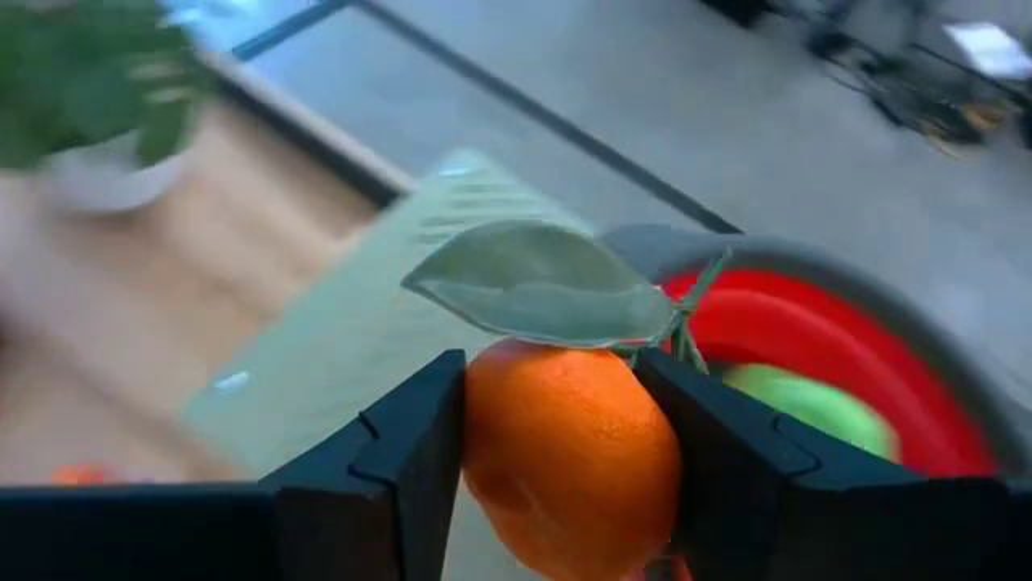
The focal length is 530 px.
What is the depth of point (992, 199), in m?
2.101
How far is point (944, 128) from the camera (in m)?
2.235
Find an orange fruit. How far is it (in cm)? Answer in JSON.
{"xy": [571, 454], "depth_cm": 8.2}
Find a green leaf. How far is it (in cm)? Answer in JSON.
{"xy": [521, 275], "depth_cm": 10.3}
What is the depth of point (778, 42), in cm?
236.1
